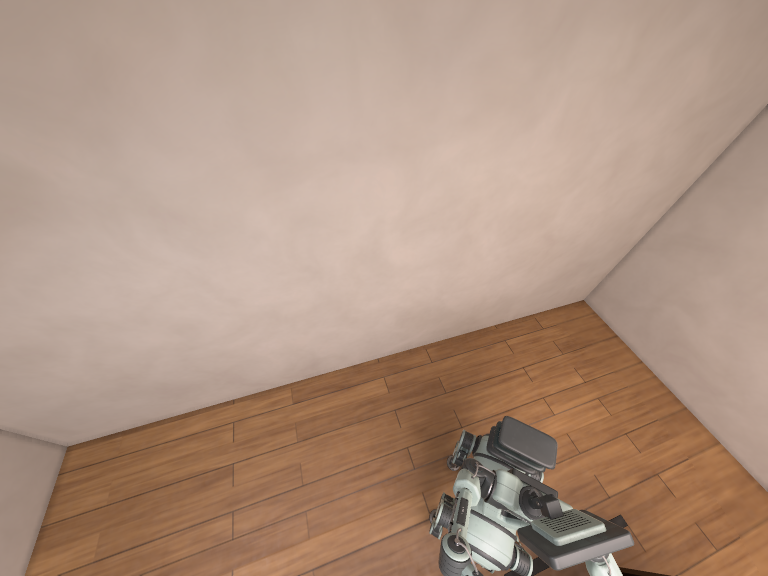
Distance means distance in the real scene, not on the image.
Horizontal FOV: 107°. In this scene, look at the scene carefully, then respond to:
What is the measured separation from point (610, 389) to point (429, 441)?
64.54 inches

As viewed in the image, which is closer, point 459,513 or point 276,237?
point 459,513

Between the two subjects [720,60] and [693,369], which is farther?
[693,369]

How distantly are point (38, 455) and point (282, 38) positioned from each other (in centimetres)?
280.4

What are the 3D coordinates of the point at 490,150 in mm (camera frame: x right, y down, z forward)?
(478, -618, 1281)

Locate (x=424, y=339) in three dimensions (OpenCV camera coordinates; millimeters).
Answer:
(361, 459, 2542)

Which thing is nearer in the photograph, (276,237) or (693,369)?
(276,237)

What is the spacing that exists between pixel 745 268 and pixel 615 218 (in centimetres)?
81.2

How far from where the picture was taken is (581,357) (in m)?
2.607

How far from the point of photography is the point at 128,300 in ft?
4.179

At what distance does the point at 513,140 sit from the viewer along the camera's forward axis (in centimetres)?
127.9

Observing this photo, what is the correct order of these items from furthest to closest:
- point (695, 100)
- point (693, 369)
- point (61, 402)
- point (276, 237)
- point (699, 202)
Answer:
point (693, 369) > point (699, 202) > point (61, 402) > point (695, 100) > point (276, 237)

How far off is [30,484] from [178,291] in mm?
1739

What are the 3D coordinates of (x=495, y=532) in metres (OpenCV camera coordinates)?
(0.505, 1.108, 1.292)

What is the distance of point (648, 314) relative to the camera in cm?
246.9

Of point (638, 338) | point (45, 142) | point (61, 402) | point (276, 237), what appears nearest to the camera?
point (45, 142)

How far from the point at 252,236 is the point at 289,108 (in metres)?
0.539

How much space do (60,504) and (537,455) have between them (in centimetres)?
286.4

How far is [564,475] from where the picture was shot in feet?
6.596

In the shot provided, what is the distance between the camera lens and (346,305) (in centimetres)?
180.6

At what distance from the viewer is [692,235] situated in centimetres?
207.4

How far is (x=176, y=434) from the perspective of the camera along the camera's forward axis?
6.860ft

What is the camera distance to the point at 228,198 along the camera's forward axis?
42.36 inches
